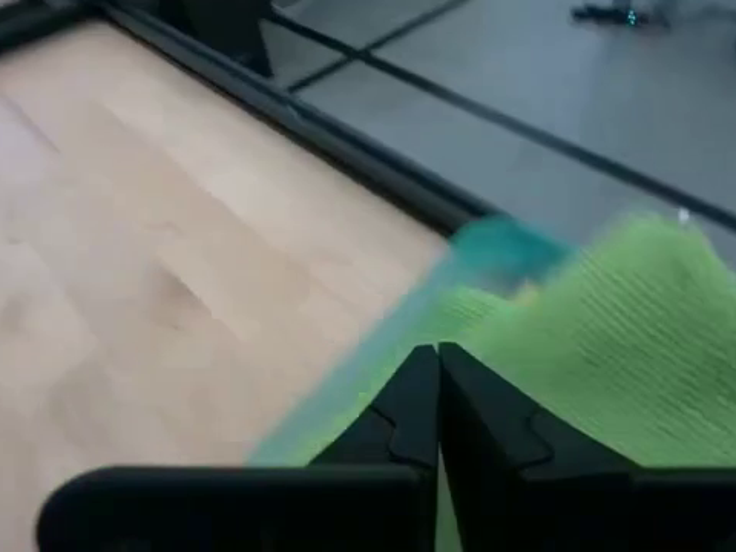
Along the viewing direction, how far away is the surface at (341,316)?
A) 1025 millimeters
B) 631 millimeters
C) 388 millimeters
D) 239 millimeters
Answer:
D) 239 millimeters
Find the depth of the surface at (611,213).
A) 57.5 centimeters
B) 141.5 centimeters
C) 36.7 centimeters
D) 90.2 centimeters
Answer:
B) 141.5 centimeters
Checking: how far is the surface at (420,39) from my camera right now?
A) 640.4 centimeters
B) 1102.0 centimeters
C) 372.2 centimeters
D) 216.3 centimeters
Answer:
D) 216.3 centimeters
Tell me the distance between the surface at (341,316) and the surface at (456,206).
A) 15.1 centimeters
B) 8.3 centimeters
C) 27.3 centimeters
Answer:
B) 8.3 centimeters
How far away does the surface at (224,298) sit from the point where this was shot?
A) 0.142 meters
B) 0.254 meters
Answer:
B) 0.254 meters
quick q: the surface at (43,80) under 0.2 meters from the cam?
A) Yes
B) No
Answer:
B) No
